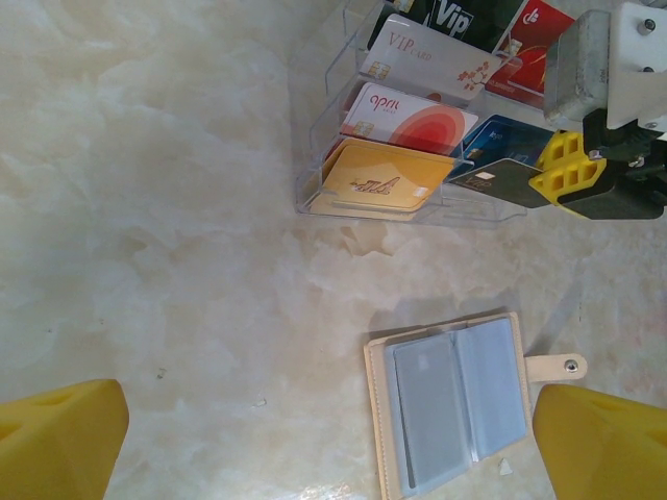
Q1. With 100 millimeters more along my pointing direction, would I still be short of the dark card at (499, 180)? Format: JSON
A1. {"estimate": true}

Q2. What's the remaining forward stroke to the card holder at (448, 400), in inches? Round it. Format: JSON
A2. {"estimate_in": 6}

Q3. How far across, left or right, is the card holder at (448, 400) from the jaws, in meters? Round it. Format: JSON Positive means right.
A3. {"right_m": 0.08}

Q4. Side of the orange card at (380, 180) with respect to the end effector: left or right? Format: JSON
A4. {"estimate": "right"}

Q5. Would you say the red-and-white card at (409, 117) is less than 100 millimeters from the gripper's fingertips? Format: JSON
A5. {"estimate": false}

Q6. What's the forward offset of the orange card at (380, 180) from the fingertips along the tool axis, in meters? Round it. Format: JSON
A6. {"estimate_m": 0.18}

